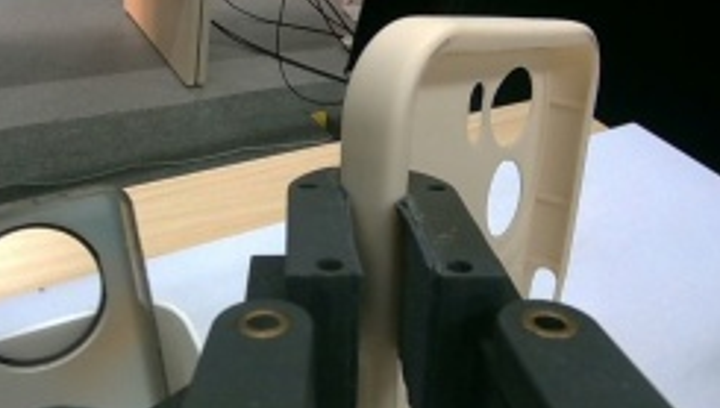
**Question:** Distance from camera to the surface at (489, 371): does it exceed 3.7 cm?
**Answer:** yes

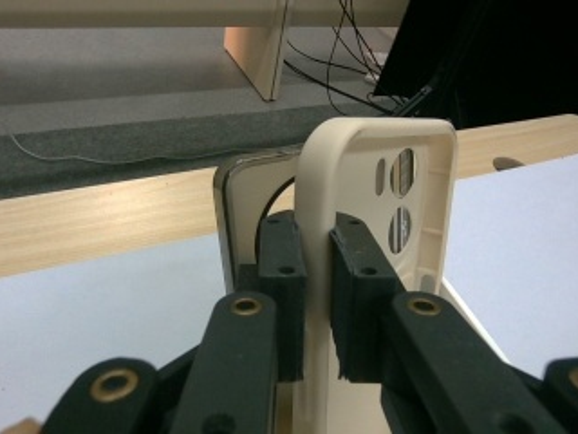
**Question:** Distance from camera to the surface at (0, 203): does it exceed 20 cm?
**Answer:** yes

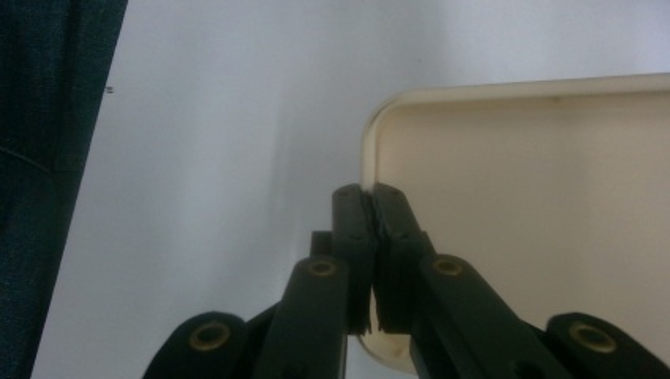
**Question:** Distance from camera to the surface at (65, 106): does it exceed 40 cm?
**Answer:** no

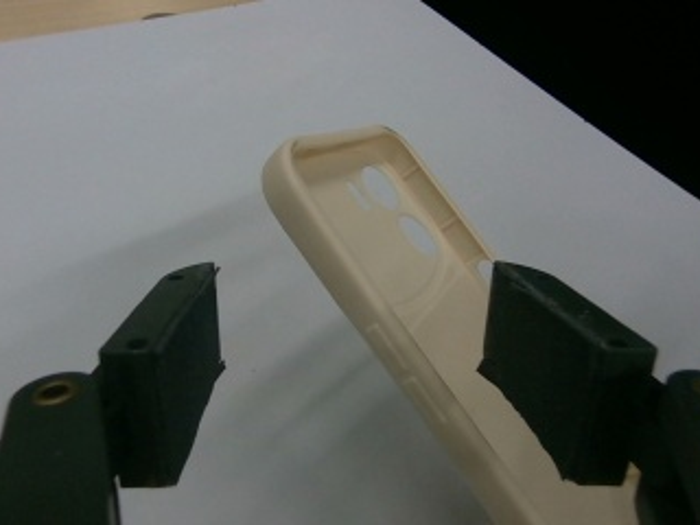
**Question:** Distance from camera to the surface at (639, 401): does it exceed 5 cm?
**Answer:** yes

